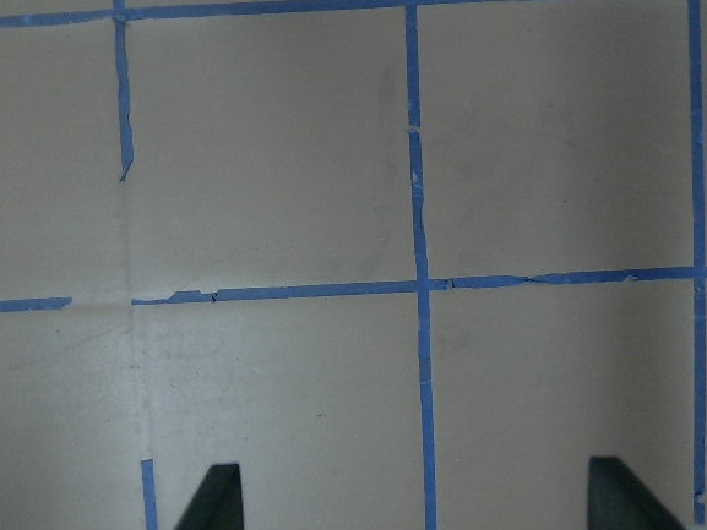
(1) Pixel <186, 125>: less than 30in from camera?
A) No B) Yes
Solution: B
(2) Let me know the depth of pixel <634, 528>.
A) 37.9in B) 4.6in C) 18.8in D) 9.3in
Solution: B
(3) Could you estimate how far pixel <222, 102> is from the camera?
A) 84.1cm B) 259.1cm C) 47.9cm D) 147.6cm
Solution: C
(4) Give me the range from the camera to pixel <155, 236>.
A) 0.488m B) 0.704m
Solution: A
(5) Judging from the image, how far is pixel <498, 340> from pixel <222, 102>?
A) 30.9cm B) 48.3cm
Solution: A
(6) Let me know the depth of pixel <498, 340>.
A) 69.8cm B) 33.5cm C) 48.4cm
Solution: C
